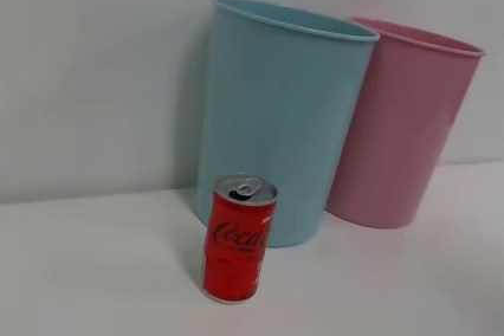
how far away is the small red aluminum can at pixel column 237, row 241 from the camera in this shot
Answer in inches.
14.7 inches
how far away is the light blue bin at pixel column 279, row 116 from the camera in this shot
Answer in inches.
16.6 inches
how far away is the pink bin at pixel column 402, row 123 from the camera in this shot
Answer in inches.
20.3 inches
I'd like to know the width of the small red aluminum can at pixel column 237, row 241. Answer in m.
0.051 metres
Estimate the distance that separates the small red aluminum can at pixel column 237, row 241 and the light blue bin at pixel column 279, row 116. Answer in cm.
12.8 centimetres
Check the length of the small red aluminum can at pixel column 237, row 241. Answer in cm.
10.9 centimetres
